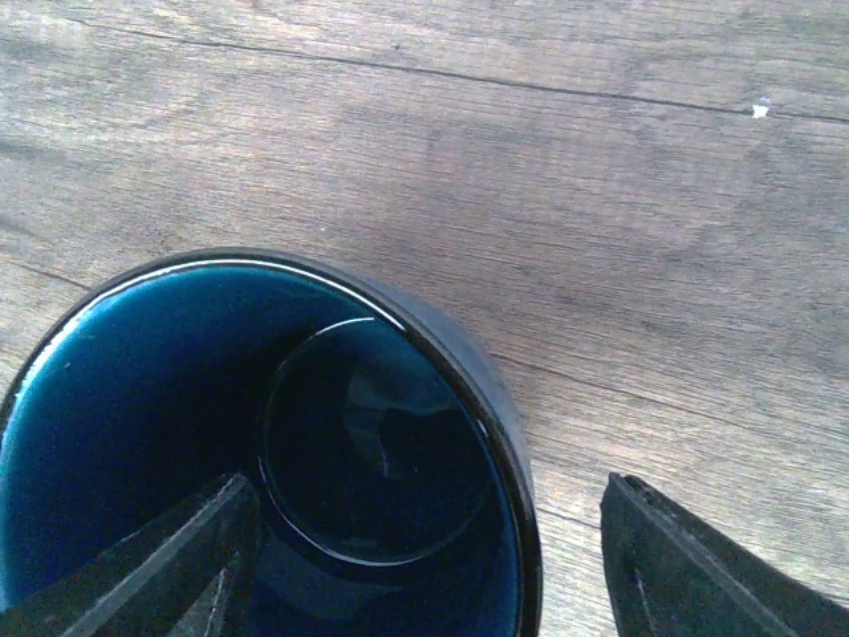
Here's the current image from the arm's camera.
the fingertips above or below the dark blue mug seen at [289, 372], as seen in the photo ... below
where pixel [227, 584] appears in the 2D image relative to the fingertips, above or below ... below
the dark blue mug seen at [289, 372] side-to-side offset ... 4.1 centimeters left
